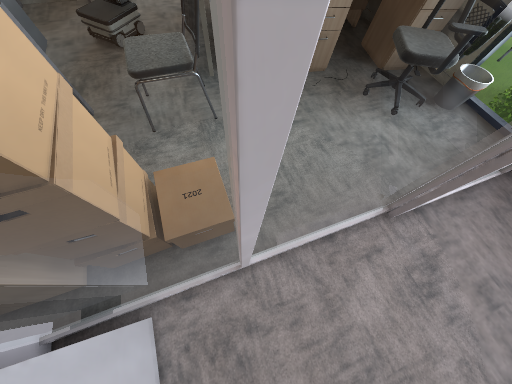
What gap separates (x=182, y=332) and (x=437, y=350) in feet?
4.55

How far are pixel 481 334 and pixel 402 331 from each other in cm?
46.6

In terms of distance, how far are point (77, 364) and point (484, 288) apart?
2058mm

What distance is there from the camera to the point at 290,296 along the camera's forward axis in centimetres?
111.8

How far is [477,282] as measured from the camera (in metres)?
1.22

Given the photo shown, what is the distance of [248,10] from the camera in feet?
0.25

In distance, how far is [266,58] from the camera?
0.10m

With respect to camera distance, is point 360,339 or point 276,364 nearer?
point 276,364

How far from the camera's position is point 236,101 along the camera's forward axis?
4.40 inches

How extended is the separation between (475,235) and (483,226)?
4.70 inches

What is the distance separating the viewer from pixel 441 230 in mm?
1362

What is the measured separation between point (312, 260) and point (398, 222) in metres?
0.71

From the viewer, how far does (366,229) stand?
132.9cm

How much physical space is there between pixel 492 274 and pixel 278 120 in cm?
197.5

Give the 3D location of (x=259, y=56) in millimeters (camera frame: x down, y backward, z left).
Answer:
(-66, -93, -2)

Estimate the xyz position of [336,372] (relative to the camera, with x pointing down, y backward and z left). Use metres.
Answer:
(0.922, -0.979, -0.411)

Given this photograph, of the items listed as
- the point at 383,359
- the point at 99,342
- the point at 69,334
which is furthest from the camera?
the point at 383,359

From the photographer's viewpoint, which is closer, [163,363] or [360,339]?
[163,363]

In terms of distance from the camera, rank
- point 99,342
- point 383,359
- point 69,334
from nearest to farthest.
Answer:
1. point 99,342
2. point 69,334
3. point 383,359

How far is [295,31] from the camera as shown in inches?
3.51

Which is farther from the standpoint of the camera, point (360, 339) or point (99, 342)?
point (360, 339)

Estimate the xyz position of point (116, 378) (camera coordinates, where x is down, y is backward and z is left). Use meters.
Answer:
(0.650, -0.669, 0.486)

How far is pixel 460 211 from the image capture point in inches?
56.67
